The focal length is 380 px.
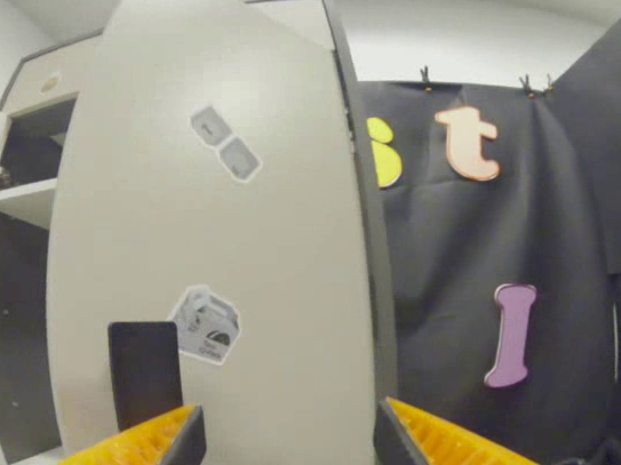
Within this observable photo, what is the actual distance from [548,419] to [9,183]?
131.6cm

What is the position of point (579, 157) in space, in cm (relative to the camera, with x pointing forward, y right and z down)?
(86.7, 81.4, -27.7)

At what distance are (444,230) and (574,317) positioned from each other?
0.469 meters

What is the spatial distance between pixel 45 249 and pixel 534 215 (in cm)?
111.1

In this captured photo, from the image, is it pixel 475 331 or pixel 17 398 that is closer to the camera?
pixel 17 398

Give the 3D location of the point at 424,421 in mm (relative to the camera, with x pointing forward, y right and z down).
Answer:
(114, 44, 77)

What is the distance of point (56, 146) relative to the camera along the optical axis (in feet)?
1.682

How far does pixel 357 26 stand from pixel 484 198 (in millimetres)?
856

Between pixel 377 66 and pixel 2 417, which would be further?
pixel 377 66

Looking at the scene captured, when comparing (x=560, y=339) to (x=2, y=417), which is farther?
(x=560, y=339)

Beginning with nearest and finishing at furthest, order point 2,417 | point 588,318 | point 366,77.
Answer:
point 2,417 < point 588,318 < point 366,77

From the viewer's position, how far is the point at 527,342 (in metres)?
0.784

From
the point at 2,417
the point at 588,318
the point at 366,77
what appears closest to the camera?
the point at 2,417

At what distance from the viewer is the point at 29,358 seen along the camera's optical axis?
40.8 cm

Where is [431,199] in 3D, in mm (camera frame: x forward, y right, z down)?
(891, 307, -98)

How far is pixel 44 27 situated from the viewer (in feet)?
4.343

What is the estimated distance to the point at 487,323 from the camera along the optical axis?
2.645 ft

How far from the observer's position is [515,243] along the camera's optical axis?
33.23 inches

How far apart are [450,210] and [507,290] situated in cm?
27.1

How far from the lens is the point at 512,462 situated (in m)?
0.077

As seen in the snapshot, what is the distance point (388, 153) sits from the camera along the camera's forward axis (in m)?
0.956

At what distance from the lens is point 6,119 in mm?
376

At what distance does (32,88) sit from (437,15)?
1.423m
